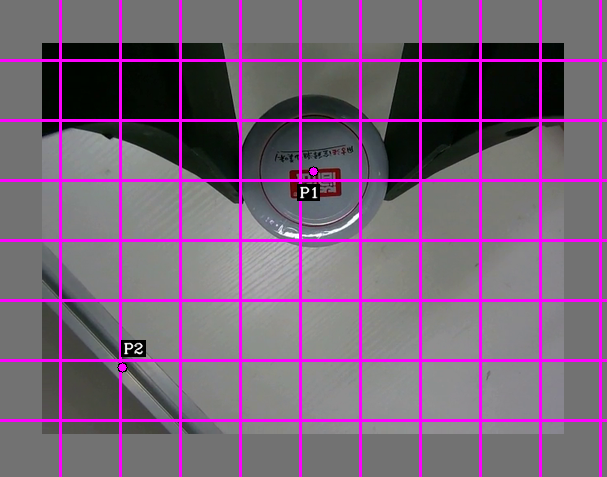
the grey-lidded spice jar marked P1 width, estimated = 6 centimetres.
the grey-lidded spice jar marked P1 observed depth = 12 centimetres.
